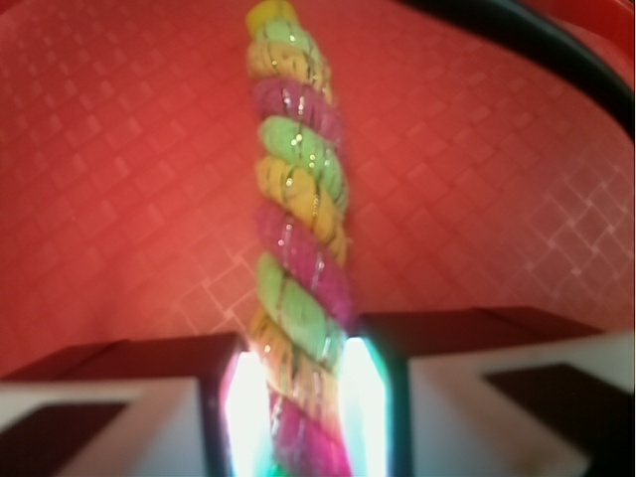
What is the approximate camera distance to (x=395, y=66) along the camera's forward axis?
8.5cm

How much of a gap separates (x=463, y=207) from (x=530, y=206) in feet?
0.058

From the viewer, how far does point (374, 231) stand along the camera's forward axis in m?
0.075

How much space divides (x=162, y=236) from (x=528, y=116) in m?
0.098

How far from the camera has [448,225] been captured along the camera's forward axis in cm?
7.5

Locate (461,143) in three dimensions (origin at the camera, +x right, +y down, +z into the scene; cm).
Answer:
(4.0, -2.5, 8.0)

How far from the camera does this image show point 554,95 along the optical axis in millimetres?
86

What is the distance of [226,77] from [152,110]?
2.1 centimetres

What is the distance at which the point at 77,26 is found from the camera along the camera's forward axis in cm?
8.8

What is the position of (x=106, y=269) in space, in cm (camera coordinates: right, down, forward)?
(-4.4, 0.6, 7.2)

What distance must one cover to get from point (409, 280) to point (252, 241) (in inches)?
1.43

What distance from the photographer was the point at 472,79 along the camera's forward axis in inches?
3.36

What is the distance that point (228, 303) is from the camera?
72 millimetres

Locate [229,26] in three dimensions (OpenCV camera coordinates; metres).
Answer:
(-0.020, -0.060, 0.088)

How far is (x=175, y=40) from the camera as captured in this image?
85mm

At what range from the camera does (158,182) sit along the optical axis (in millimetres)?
77

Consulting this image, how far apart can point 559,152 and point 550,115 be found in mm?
11

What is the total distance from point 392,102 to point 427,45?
0.023 metres
